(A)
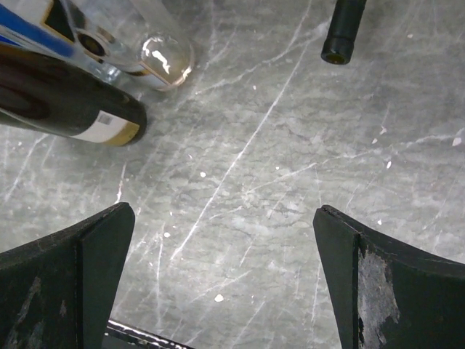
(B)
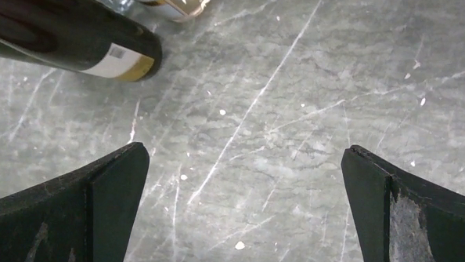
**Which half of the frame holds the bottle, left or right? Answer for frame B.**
Left

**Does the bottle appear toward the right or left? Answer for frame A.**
Left

